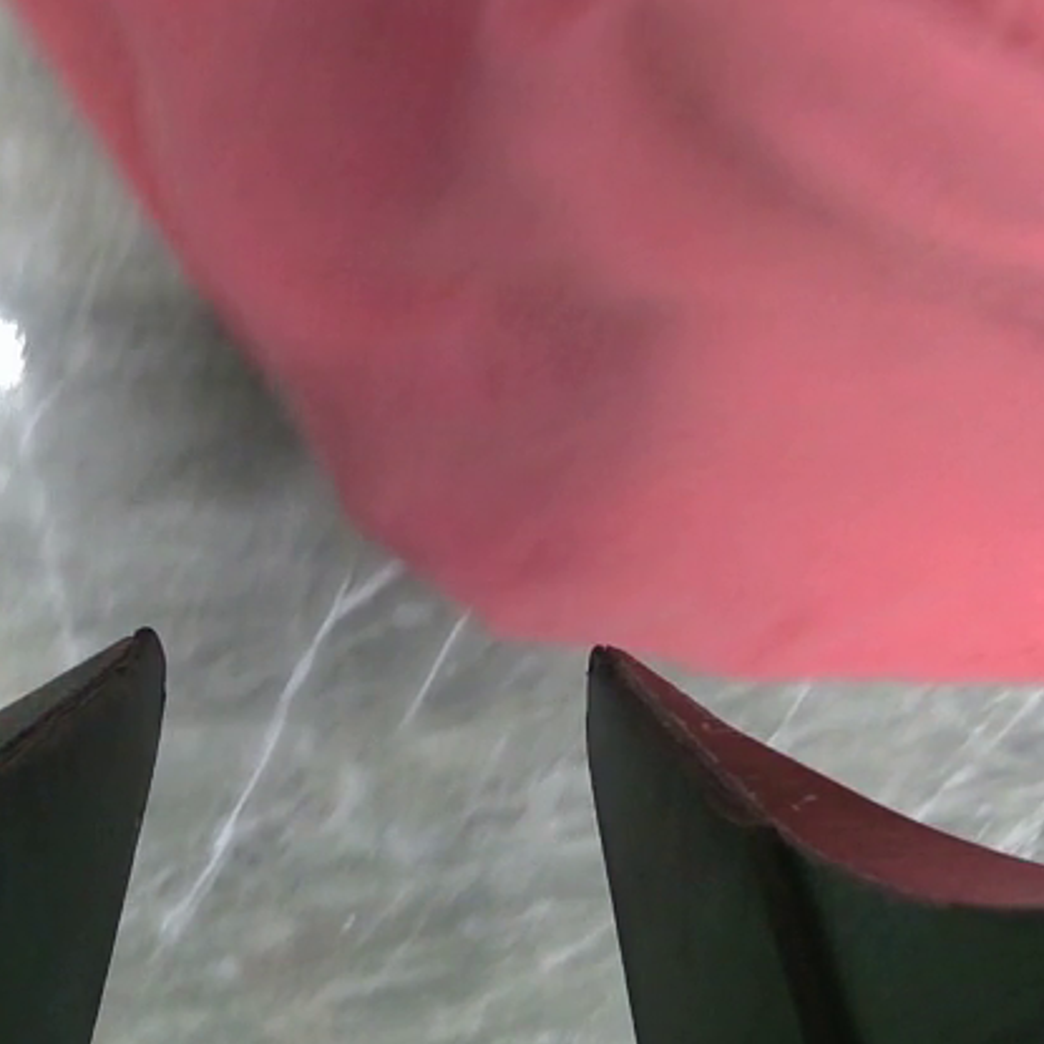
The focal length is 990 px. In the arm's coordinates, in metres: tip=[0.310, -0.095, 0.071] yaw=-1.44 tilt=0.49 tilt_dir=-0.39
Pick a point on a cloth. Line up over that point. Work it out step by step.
Cloth: pixel (735, 300)
Going straight down, the gripper lands at: (309, 502)
Gap right in the picture ≈ 0.090 m
Gap up in the picture ≈ 0.038 m
Picture right, in the arm's axes = (cos(yaw), sin(yaw)) = (cos(-1.44), sin(-1.44)) = (0.130, -0.991)
Picture up, in the arm's axes = (-sin(yaw), cos(yaw)) = (0.991, 0.130)
Move = gap right × picture right + gap up × picture up = 0.090 × (0.130, -0.991) + 0.038 × (0.991, 0.130) = (0.049, -0.084) m
Goal = tip + move = (0.310, -0.095) + (0.049, -0.084) = (0.359, -0.179) m
Distance to move = √(0.049² + (-0.084)²) = 0.097 m
Lined up before moving (within 0.02 m)? 0.097 ≥ 0.02, so no
